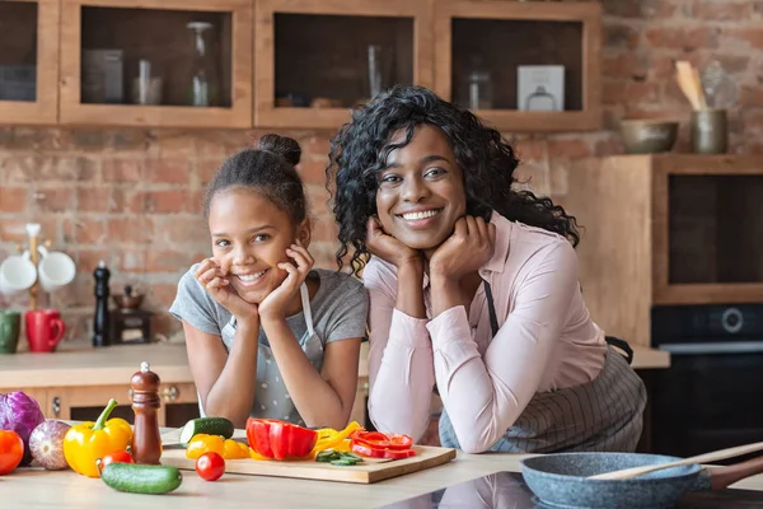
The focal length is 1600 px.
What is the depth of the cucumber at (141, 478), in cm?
237.1
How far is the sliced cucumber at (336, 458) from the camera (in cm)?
253.0
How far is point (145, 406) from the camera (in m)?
2.506
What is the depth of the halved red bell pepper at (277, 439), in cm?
252.6
